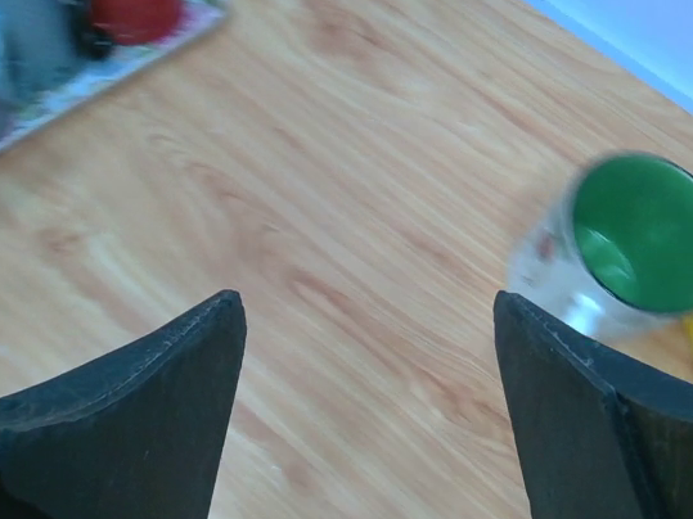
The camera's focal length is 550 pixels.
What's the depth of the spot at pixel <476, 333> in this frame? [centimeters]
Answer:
Around 39.2 cm
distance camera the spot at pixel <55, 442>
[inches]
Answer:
Around 2.5 in
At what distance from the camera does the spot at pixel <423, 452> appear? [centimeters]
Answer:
Around 36.3 cm
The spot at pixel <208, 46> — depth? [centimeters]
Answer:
Around 46.0 cm
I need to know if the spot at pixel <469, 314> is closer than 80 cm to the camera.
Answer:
Yes
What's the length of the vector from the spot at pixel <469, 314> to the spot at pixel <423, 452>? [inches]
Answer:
Around 4.0 in
